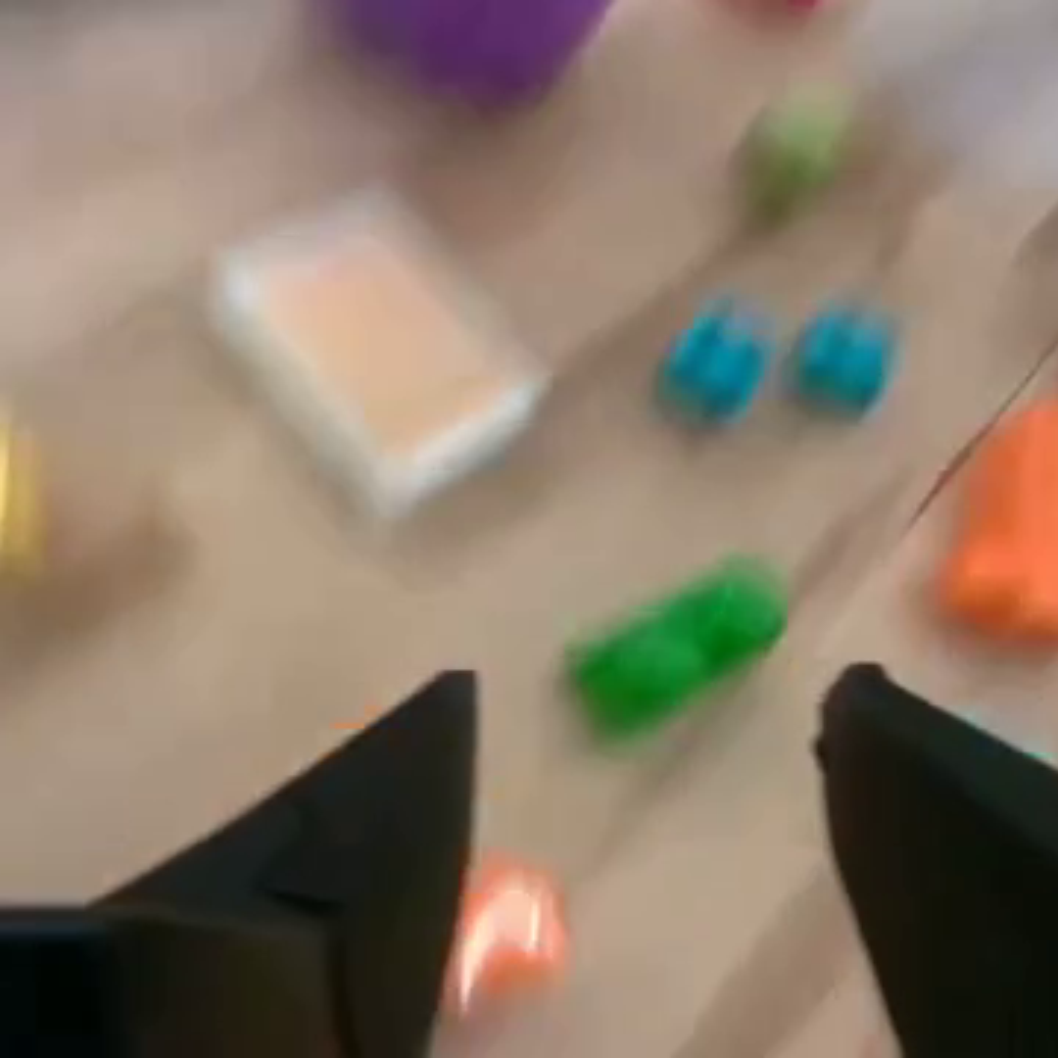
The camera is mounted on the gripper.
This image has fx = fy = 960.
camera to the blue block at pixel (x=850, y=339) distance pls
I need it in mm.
about 357 millimeters
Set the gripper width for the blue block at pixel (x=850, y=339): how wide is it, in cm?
about 3.6 centimeters
